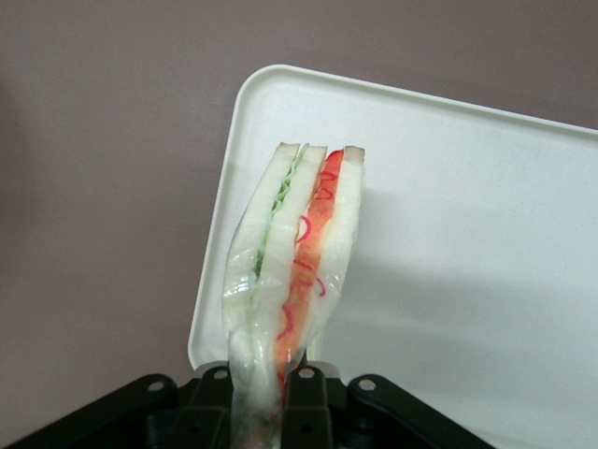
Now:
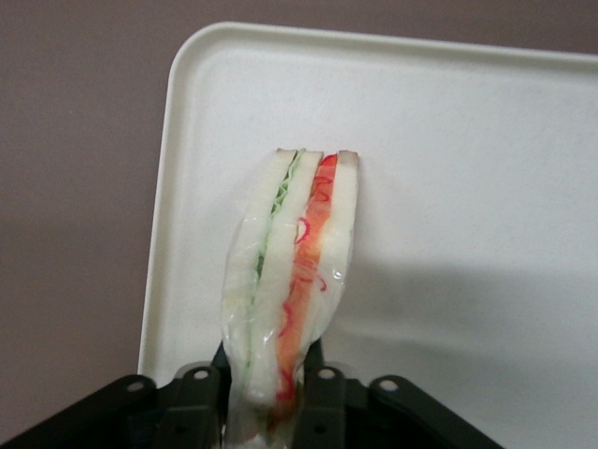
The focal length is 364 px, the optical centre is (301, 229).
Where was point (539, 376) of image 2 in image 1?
[482, 333]
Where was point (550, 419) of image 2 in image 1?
[486, 363]
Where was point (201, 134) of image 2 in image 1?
[254, 143]
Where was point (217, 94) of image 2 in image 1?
[269, 115]
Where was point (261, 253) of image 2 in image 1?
moved
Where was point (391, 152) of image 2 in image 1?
[393, 169]
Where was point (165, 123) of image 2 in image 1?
[230, 133]
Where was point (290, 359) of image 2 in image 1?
moved
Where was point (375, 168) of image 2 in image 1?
[381, 180]
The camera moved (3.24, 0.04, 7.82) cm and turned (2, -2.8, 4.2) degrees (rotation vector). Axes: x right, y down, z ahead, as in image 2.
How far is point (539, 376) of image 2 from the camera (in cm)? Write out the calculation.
Match in image 1: (482, 333)
Lens distortion: small
With the camera's turn undone = (482, 333) rotated by (-2, 2.8, -4.2) degrees = (515, 335)
Shift in y = 335 − 376 = -41 px
Pixels from centre = 335 − 229 = 106 px
Depth = (focal length × move down − pixels from centre × move ahead) / shift = (364 × 0.04 − 106 × 7.82) / (-41) = (14.56 − 828.92) / (-41) = -814.36 / (-41) = 19.9 cm
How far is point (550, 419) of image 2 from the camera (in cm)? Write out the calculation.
Match in image 1: (486, 363)
Lens distortion: small
With the camera's turn undone = (486, 363) rotated by (-2, 2.8, -4.2) degrees = (522, 366)
Shift in y = 366 − 419 = -53 px
Pixels from centre = 366 − 229 = 137 px
Depth = (focal length × move down − pixels from centre × move ahead) / shift = (364 × 0.04 − 137 × 7.82) / (-53) = (14.56 − 1071.34) / (-53) = -1056.78 / (-53) = 19.9 cm
